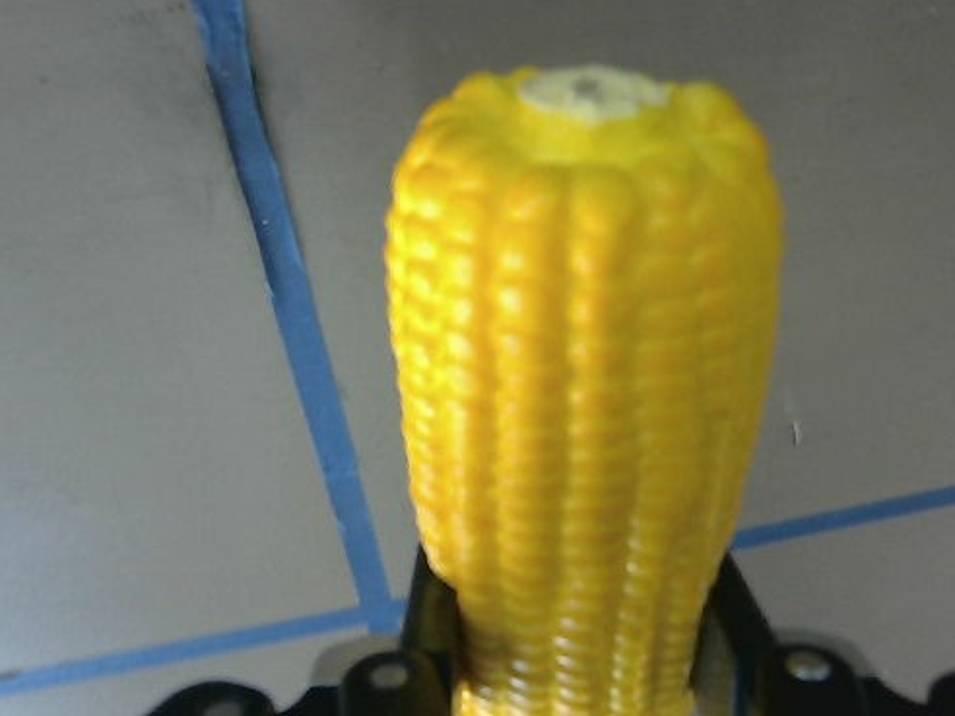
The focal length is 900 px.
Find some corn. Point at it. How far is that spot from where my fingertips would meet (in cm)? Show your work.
Where the fingertips would meet: at (567, 591), depth ≈ 16.0 cm
Corn: at (585, 218), depth ≈ 9.8 cm
Forward = object depth - fingertip depth = 9.8 - 16.0 = -6.2 cm
Right of the fingertips ≈ -0.3 cm
Down from the fingertips ≈ -6.4 cm
Distance = √(forward² + right² + down²) = √((-6.2)² + (-0.3)² + (-6.4)²) = 8.9 cm
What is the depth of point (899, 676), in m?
0.37
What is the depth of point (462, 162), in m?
0.10
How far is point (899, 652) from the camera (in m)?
0.36
